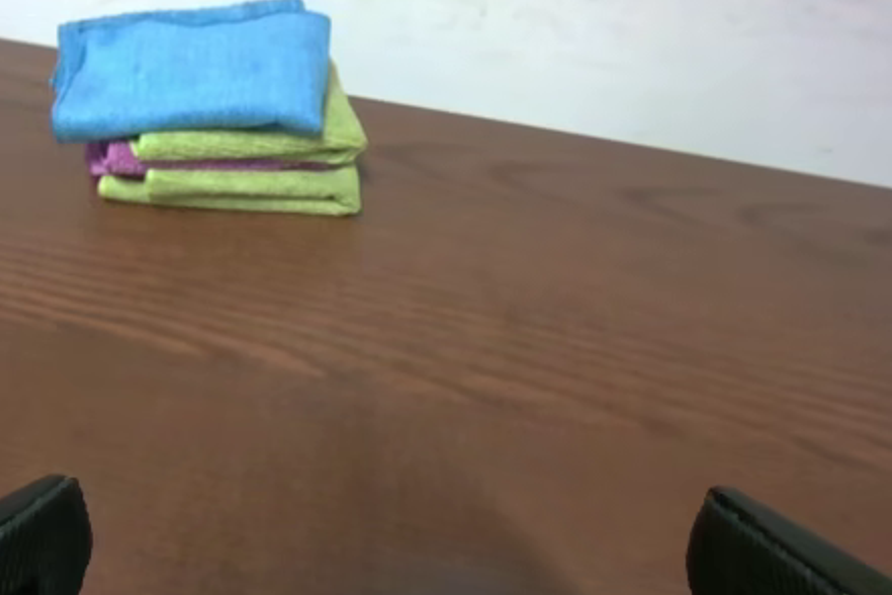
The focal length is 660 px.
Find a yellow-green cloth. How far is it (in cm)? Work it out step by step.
Position in the image: (288, 191)
Endpoints: (98, 189), (359, 189)
Span in pixels = 359 - 98 = 261 px
Physical span: about 16.5 cm
Depth = focal length * physical span / span in pixels = 660 * 16.5 / 261 = 41.7 cm
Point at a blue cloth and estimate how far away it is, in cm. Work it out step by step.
Position in the image: (211, 67)
Endpoints: (56, 74), (328, 64)
Span in pixels = sqrt((328 - 56)^2 + (74 - 64)^2) = 272 px
Physical span: about 17.1 cm
Depth = focal length * physical span / span in pixels = 660 * 17.1 / 272 = 41.5 cm
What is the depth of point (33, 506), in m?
0.08
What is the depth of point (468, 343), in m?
0.36
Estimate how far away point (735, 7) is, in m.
0.56
